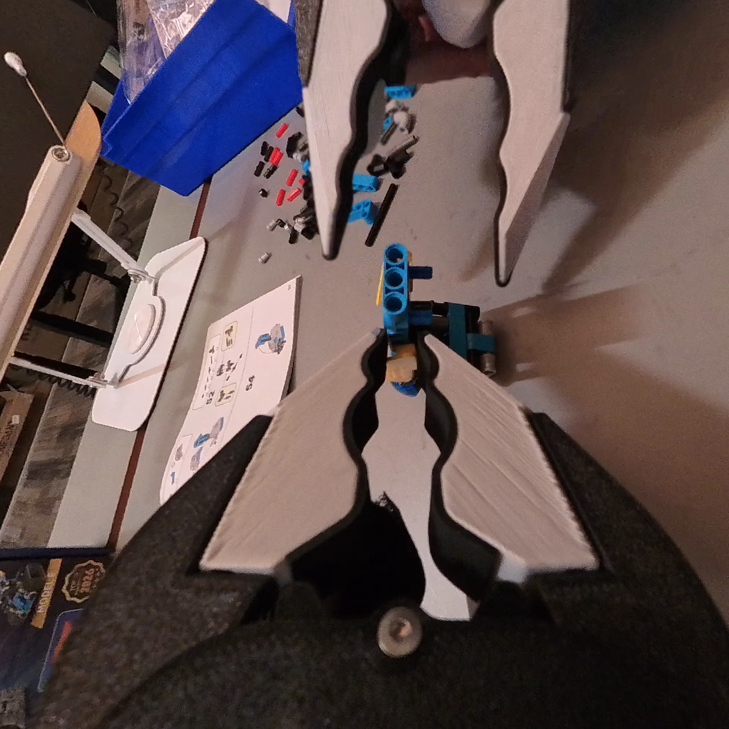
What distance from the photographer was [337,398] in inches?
3.94

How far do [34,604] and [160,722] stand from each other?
1.285 feet

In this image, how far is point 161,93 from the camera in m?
0.43

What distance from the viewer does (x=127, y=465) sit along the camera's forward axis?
1.387 feet

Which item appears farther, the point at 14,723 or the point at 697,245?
the point at 14,723

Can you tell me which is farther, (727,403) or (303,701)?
(727,403)

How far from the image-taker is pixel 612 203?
0.17 meters

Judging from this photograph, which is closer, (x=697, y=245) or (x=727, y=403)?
(x=727, y=403)

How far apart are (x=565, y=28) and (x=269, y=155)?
36.0 centimetres

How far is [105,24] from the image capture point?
0.40 meters

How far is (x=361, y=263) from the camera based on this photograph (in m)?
0.28

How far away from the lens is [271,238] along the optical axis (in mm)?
377

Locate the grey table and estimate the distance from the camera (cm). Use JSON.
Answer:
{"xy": [701, 258], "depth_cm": 14.2}

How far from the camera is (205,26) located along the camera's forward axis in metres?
0.36

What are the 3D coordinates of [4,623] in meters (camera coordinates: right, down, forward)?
(-0.257, 0.188, 0.315)

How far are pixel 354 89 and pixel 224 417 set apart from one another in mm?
240

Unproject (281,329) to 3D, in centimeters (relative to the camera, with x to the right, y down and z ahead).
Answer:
(-6.0, -2.6, 31.4)

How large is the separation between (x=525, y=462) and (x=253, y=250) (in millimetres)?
366
